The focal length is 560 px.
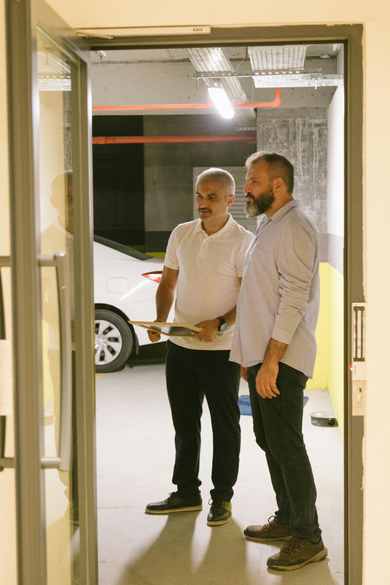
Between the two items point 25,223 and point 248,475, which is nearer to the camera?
point 25,223

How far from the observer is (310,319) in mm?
2402

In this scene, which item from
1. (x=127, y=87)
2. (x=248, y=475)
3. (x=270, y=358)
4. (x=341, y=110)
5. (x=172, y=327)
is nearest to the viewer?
(x=270, y=358)

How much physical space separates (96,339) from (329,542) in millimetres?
3617

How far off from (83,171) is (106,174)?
9.17 m

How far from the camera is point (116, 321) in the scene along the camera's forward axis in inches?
226

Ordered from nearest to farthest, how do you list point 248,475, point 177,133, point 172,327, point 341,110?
1. point 172,327
2. point 248,475
3. point 341,110
4. point 177,133

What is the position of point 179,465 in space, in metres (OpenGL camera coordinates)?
(-0.08, -0.92, -2.97)

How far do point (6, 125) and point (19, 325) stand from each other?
0.75 metres

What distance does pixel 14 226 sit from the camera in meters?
1.47

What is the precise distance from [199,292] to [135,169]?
831 centimetres

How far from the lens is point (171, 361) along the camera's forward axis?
9.61 ft

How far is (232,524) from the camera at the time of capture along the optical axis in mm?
2857

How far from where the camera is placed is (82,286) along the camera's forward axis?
80.9 inches

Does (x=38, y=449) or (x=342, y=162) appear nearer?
(x=38, y=449)

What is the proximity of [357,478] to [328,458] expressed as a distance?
1.83 m

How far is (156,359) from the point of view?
6660mm

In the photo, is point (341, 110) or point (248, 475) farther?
point (341, 110)

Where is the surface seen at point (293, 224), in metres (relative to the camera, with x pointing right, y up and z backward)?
(0.41, 0.28, -2.33)

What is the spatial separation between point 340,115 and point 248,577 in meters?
3.36

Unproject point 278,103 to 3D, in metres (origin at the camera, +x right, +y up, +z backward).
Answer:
(0.80, 1.82, -5.36)

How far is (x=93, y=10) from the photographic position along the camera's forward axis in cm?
194

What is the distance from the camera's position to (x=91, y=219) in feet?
6.82
